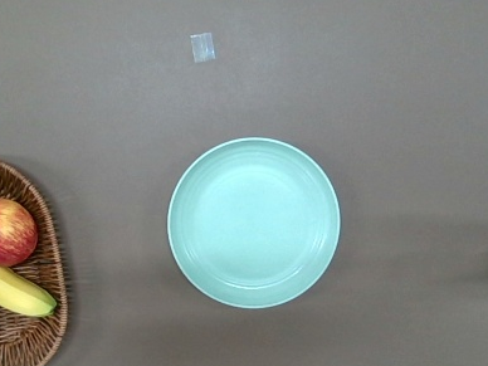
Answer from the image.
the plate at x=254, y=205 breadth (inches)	7.7
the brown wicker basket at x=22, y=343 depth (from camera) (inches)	23.7
